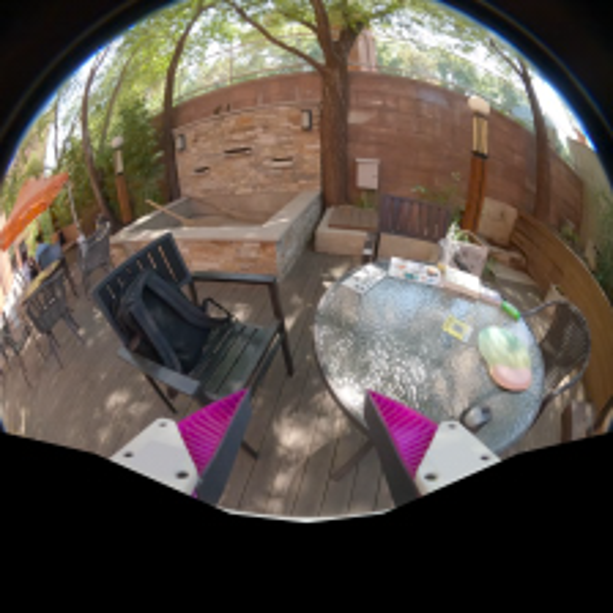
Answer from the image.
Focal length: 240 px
* **the tree trunk at (x=335, y=124)-the point at (x=348, y=411) closer to camera:** The point at (x=348, y=411)
* **camera depth of the point at (x=212, y=187):** 3.52 m
* **the raised grey slab table at (x=225, y=220) camera distance:** 3.49 m
* **Distance (the tree trunk at (x=335, y=124), the point at (x=428, y=461)):** 3.46 m
* **depth of the brick wall at (x=261, y=138):** 2.86 m
* **the raised grey slab table at (x=225, y=220) / the brick wall at (x=261, y=138) distance:** 1.43 m
* **distance between the point at (x=280, y=458) and the point at (x=329, y=212):** 2.84 m
* **the point at (x=329, y=212) distance from lens:** 2.98 m
